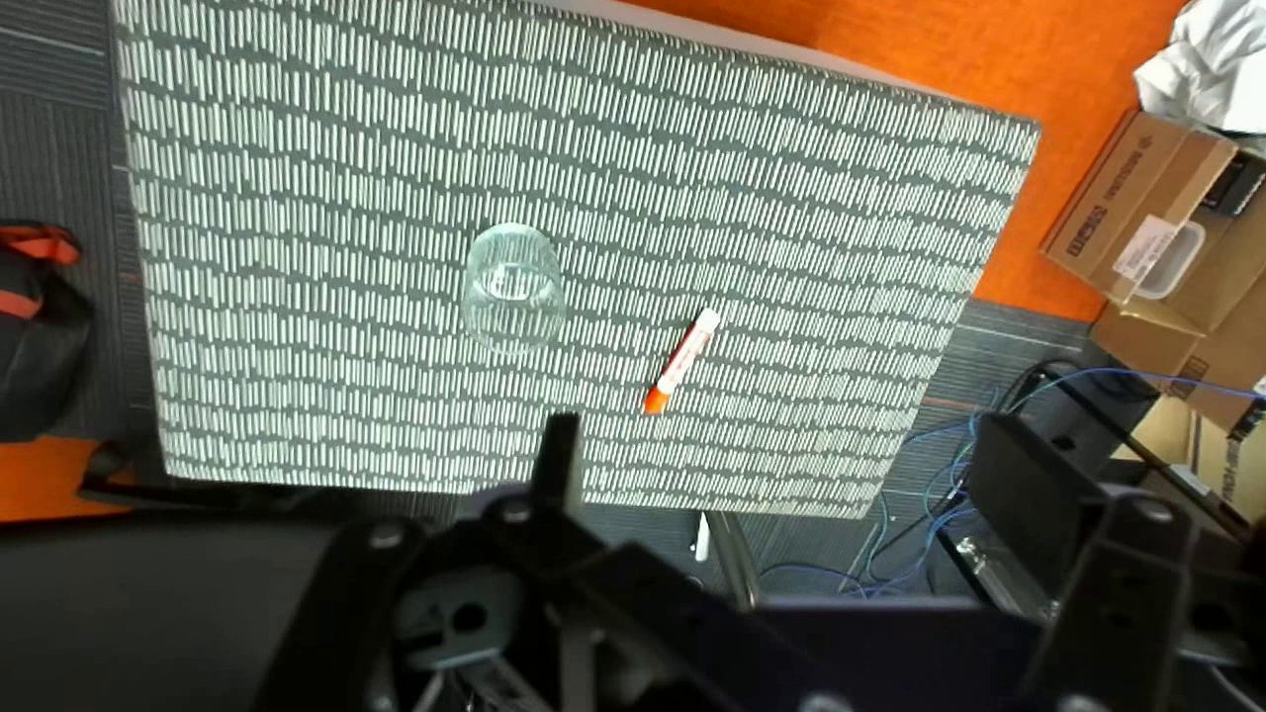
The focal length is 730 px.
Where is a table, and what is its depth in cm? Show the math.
Pixel: (298, 396)
Opposite edges: (137, 226), (979, 278)
Size in the image = √((979 - 137)² + (278 - 226)²) = 844 px
True size ≈ 73.7 cm
Depth = focal length × true size / size in the image = 730 × 73.7 / 844 = 63.7 cm
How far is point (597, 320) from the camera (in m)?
0.68
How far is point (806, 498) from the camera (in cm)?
83.9
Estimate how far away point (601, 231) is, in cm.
63.6
